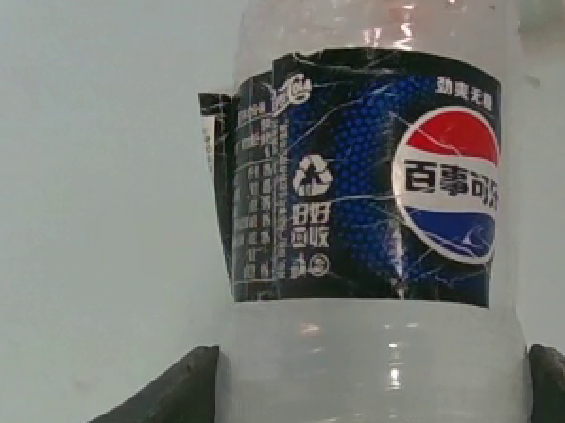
The depth of the surface at (x=6, y=23) is 20.1 inches.
From where the picture was taken, the surface at (x=416, y=129) is about 4.8 inches away.
Seen from the camera, the surface at (x=14, y=76) lies at a depth of 18.9 inches.
Seen from the camera, the surface at (x=85, y=110) lies at a depth of 17.9 inches.
Of the surface at (x=390, y=327) and the surface at (x=34, y=289), the more distant from the viewpoint is the surface at (x=34, y=289).
The surface at (x=85, y=110) lies at a distance from the surface at (x=6, y=23) of about 4.0 inches.
